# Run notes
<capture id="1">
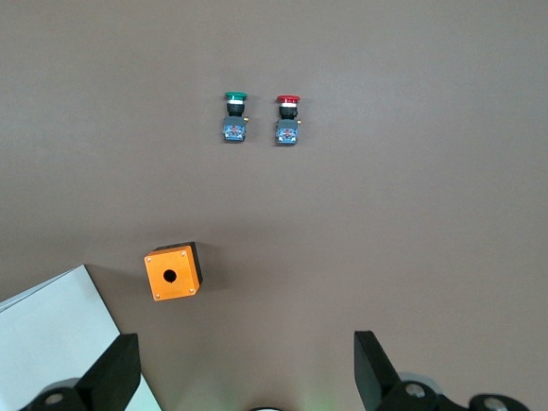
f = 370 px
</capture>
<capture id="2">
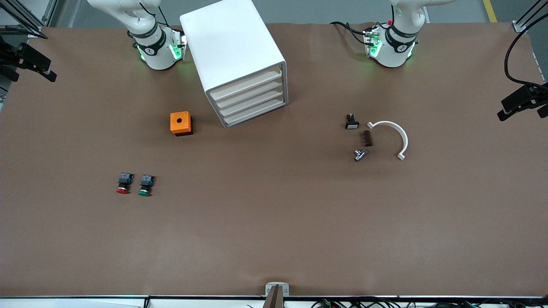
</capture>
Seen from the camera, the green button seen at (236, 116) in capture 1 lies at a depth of 605 mm.
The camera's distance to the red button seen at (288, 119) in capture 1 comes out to 603 mm.
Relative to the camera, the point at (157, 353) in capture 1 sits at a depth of 691 mm.
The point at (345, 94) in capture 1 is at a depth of 614 mm.
